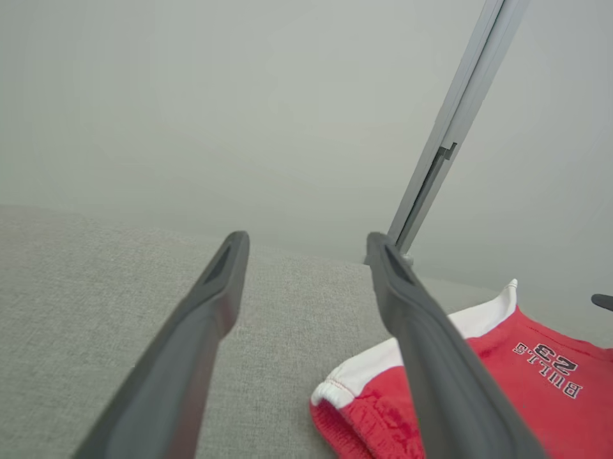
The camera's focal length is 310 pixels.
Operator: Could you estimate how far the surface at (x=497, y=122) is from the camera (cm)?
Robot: 56.6 centimeters
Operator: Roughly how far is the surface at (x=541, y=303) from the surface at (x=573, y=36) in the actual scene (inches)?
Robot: 18.3 inches
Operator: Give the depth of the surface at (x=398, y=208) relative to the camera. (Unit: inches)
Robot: 25.8 inches
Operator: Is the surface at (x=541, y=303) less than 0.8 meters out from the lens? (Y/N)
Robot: Y
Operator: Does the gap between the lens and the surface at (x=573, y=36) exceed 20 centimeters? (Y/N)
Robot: Y
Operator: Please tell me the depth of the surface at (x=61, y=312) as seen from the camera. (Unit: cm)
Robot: 22.8 centimeters
